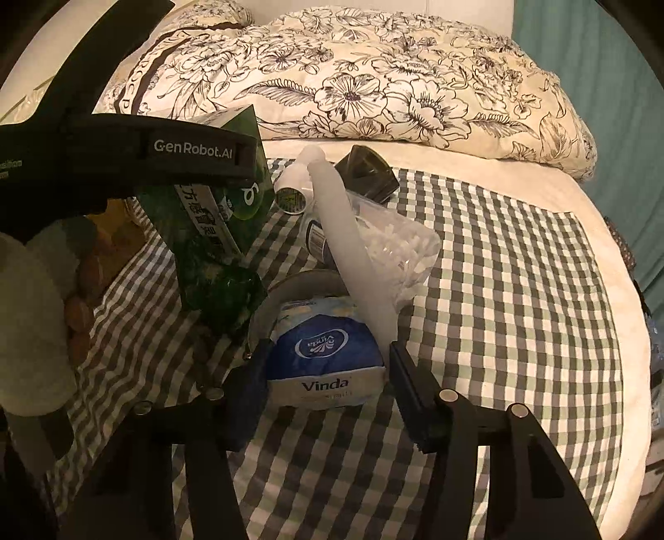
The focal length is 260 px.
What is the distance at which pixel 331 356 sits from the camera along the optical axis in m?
0.108

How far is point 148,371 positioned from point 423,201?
297 mm

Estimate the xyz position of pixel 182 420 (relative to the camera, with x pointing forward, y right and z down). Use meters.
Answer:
(0.062, -0.047, 0.045)

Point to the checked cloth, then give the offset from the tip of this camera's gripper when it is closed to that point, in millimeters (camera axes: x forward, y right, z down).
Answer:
[519, 291], offset (45, 158, -26)

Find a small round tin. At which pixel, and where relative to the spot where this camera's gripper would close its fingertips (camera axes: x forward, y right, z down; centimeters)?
(282,285), offset (3.9, -3.4, -3.2)

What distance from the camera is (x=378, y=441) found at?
0.127m

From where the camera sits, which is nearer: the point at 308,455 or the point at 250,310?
the point at 308,455

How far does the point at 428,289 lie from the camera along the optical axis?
0.622 ft

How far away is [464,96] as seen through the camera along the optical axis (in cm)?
27.2

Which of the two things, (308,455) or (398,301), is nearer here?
(308,455)

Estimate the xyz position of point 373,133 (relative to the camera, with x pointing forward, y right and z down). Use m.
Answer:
(0.333, 0.062, -0.216)

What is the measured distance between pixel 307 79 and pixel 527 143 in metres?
0.364

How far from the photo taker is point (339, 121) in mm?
321

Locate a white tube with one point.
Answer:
(353, 249)

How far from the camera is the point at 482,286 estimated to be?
0.184 m

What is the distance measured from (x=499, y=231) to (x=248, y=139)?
0.786 ft

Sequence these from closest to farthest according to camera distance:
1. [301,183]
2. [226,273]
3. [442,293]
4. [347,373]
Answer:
[347,373] < [226,273] < [442,293] < [301,183]

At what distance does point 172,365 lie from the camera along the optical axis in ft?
0.518

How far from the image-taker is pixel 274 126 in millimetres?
343

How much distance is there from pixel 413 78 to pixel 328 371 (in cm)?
39.8
